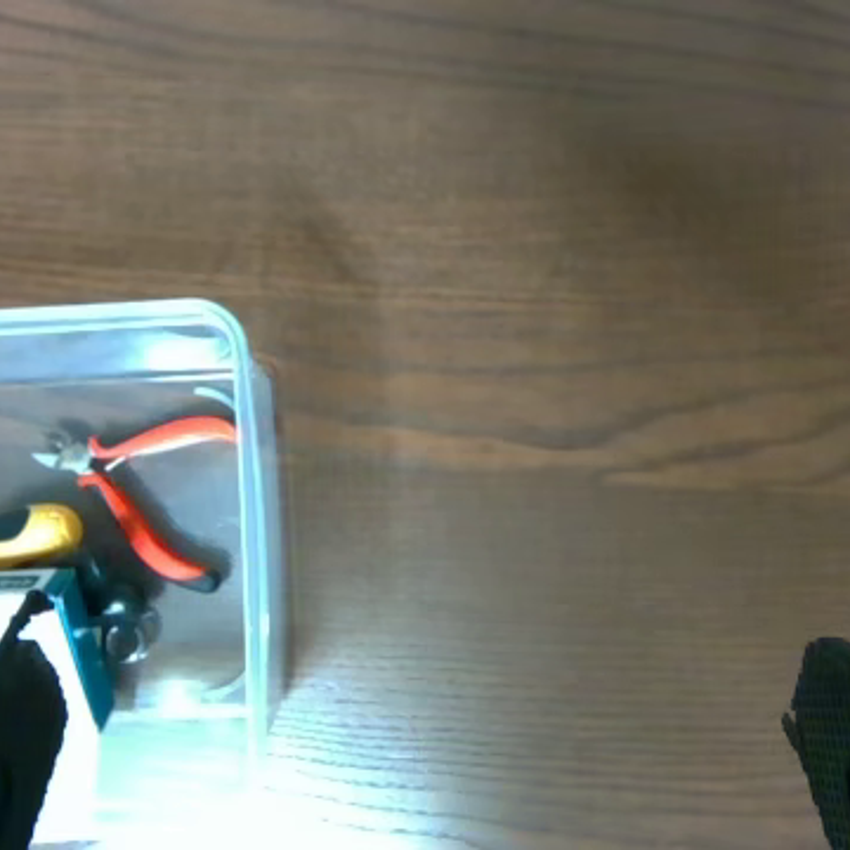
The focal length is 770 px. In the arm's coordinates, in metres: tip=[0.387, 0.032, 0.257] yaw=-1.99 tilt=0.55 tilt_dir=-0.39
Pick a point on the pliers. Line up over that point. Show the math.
Pliers: at (79, 456)
Spot straight below the gripper: (433, 566)
Gap right in the image ≈ -0.170 m
Gap up in the image ≈ 0.050 m
Image right, in the arm's axes = (cos(yaw), sin(yaw)) = (cos(-1.99), sin(-1.99)) = (-0.407, -0.913)
Image up, in the arm's axes = (-sin(yaw), cos(yaw)) = (0.913, -0.407)
Move = gap right · image right + gap up · image up = -0.170 · (-0.407, -0.913) + 0.050 · (0.913, -0.407) = (0.115, 0.135) m
Target = tip + move = (0.387, 0.032) + (0.115, 0.135) = (0.502, 0.167) m
Length of the move = √(0.115² + 0.135²) = 0.177 m
Lined up already (within 0.02 m)? 0.177 ≥ 0.02, so no
